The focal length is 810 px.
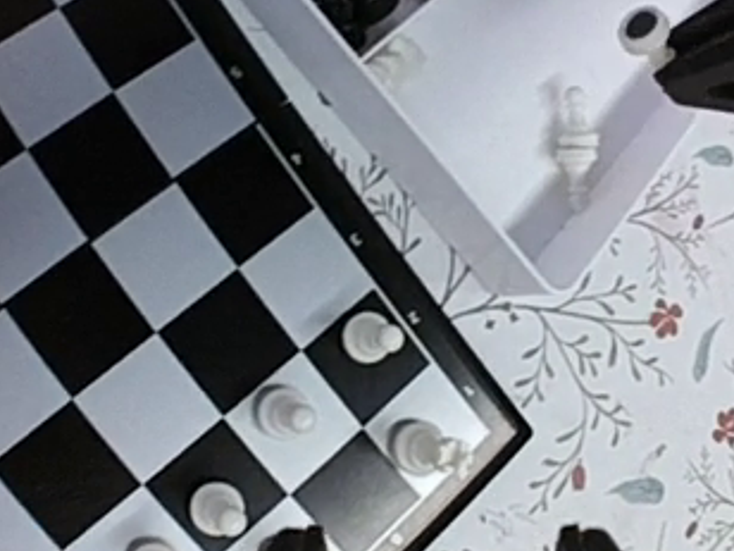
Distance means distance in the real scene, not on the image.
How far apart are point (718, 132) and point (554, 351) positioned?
0.140 metres

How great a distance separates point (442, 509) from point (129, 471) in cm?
10.2

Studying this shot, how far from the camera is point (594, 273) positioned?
1.025 feet

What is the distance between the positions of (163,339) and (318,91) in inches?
3.96

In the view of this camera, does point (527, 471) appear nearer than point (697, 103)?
No

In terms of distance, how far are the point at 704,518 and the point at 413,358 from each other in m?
0.168

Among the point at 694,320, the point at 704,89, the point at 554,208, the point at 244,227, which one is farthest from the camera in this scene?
the point at 694,320

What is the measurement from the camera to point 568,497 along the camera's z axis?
0.988 feet

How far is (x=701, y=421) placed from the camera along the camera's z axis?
0.330 meters

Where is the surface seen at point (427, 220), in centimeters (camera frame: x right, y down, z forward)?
(2.1, -1.9, 28.5)

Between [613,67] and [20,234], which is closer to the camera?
[20,234]

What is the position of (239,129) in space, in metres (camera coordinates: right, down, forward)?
(-0.039, -0.044, 0.245)

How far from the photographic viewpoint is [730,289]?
1.125 feet

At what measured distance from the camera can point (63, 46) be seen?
8.85 inches

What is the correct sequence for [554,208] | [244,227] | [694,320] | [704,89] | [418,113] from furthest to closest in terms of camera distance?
1. [694,320]
2. [554,208]
3. [418,113]
4. [244,227]
5. [704,89]

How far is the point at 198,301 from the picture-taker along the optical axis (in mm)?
236

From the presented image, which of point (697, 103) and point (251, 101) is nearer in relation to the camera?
point (697, 103)

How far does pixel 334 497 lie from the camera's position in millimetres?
247

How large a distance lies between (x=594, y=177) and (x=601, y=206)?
0.057 feet

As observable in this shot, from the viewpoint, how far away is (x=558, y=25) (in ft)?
1.028

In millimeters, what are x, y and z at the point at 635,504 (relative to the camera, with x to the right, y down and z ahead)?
(107, 96, 313)

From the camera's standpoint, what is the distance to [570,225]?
304 millimetres

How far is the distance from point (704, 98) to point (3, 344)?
8.42 inches
